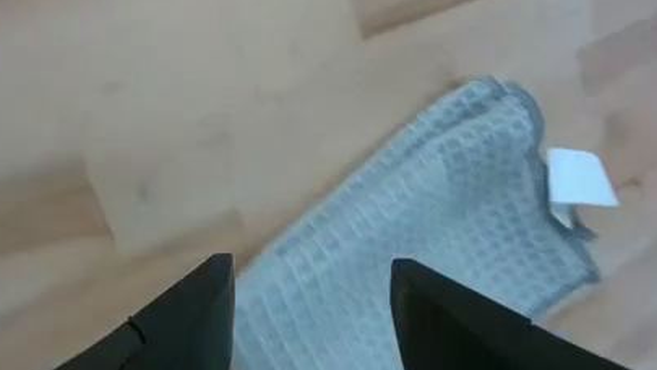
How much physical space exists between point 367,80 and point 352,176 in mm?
44

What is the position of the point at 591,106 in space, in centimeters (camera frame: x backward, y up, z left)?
(-31.9, 4.5, -14.8)

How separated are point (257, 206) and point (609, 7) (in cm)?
24.5

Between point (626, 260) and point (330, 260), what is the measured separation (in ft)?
0.73

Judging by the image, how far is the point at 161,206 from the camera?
19.2cm

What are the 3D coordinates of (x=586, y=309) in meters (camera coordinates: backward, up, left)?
(-0.328, -0.073, -0.150)

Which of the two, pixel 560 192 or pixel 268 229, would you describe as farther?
pixel 560 192

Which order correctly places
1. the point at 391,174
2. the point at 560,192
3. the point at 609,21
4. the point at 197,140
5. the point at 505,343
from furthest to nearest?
the point at 609,21, the point at 560,192, the point at 391,174, the point at 197,140, the point at 505,343

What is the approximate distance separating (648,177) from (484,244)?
0.540 feet

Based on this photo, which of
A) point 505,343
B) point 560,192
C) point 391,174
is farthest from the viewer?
point 560,192

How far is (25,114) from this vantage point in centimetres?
16.5

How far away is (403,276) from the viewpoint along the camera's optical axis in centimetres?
10.2

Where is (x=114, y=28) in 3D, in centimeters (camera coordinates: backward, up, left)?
(-17.9, 5.6, 7.6)

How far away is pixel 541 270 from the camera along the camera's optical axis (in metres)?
0.25

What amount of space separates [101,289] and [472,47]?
20.4 cm

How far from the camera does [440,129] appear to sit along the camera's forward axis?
241 mm

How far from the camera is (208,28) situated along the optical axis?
197 millimetres

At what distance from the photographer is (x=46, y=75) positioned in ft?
0.55

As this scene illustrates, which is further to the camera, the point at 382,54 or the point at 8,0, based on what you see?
the point at 382,54

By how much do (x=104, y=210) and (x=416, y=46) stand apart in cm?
15.6

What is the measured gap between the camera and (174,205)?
0.638 ft

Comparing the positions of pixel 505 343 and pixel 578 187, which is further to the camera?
pixel 578 187

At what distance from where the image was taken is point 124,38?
18.1cm
